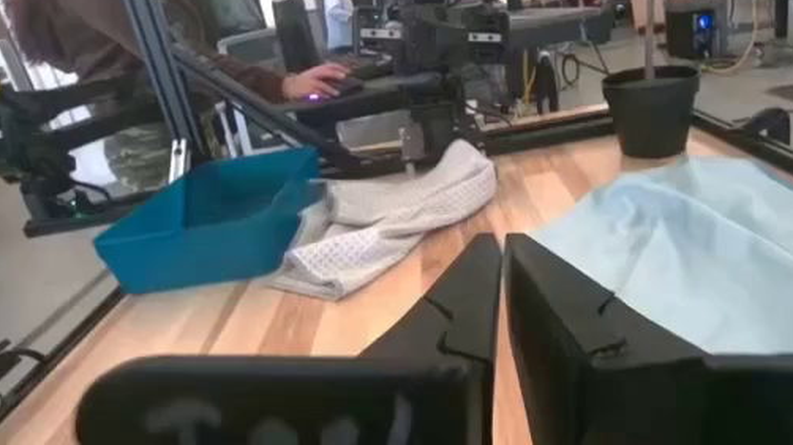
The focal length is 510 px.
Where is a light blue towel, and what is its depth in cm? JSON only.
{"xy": [762, 272], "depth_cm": 37.1}
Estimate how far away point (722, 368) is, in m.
0.035
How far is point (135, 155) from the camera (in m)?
0.848
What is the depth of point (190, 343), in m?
0.435
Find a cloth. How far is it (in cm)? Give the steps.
Position in the image: (390, 218)
Edge pixels: (270, 284), (474, 149)
Size in pixels = √((474 - 270)² + (284 - 149)²) = 245 px
Real size ≈ 28.7 cm
Depth = focal length · real size / size in pixels = 510 · 28.7 / 245 = 59.7 cm
